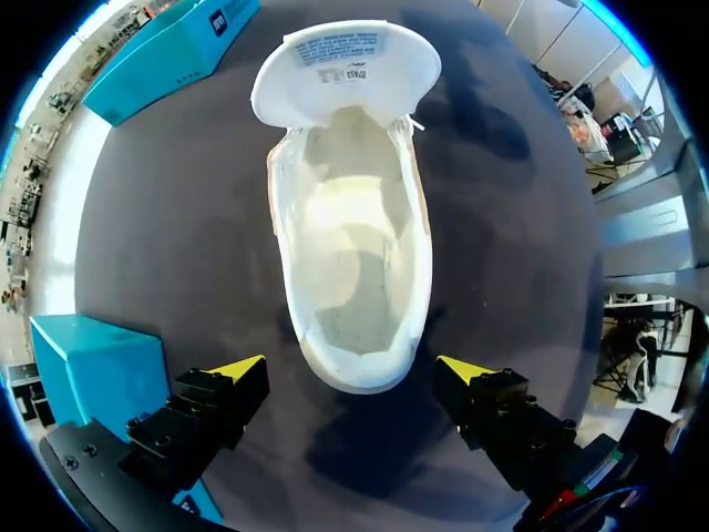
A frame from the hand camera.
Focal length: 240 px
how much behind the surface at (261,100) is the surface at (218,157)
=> 15.0 centimetres.
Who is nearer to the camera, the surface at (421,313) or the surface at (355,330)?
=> The surface at (421,313).
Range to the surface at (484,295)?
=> 20.9 centimetres.
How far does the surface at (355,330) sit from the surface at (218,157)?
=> 24.4 centimetres.
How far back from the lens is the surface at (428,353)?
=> 20.5 centimetres.
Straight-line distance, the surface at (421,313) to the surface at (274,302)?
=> 13.9 centimetres.
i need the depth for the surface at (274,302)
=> 20.7 centimetres.
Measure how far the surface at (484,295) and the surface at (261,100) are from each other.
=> 23.7 centimetres.
